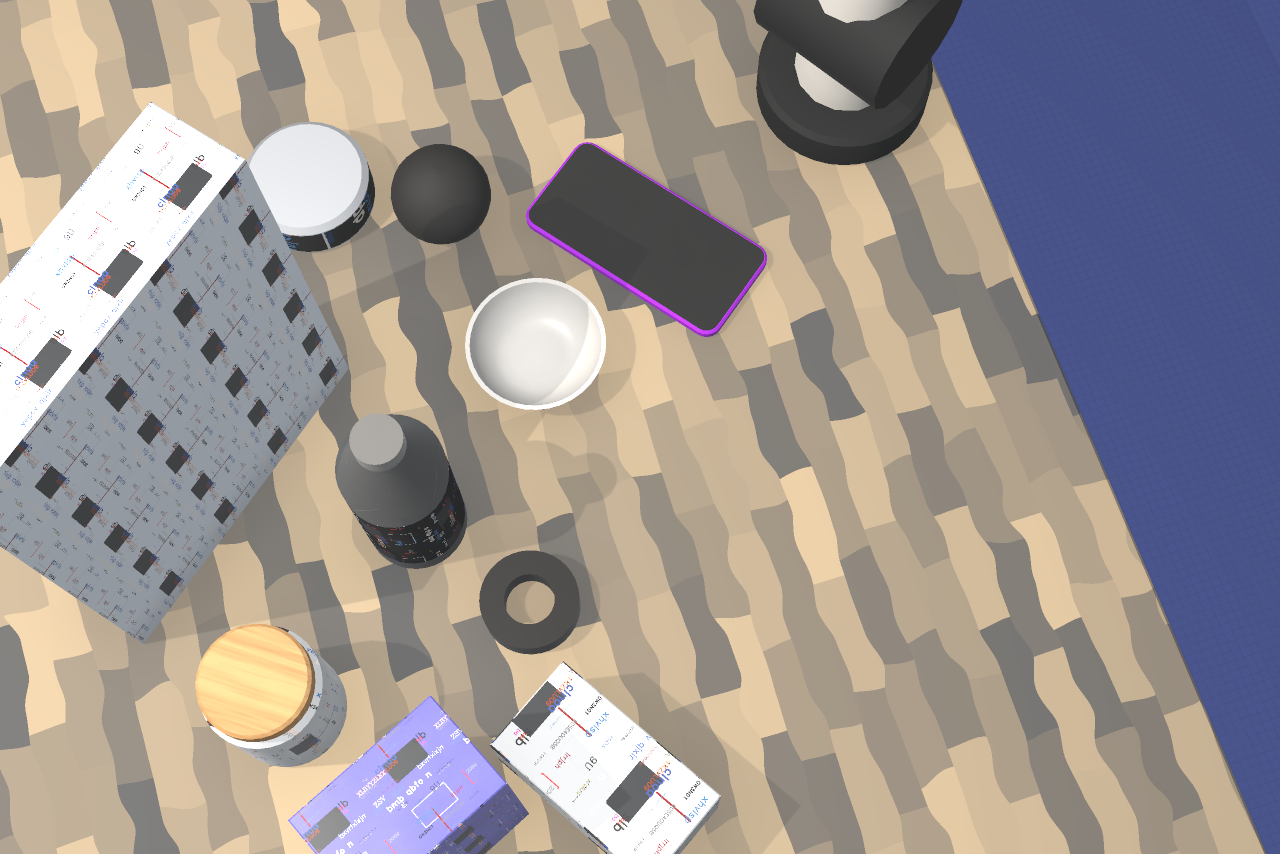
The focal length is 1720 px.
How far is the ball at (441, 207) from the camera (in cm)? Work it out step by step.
Real span ≈ 6.5 cm
Opposite edges: (441, 144), (441, 243)
Apparent span = 243 − 144 = 99 px
Distance = focal length × real span / apparent span = 1720 × 6.5 / 99 = 112.9 cm
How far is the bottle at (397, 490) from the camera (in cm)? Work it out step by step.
Real span ≈ 6.1 cm
Opposite edges: (353, 513), (449, 465)
Apparent span = √((449 − 353)² + (513 − 465)²) = 107 px
Distance = focal length × real span / apparent span = 1720 × 6.1 / 107 = 98.1 cm
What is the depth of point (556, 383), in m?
1.14
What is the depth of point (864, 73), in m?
1.07
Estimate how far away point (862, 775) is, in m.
1.06
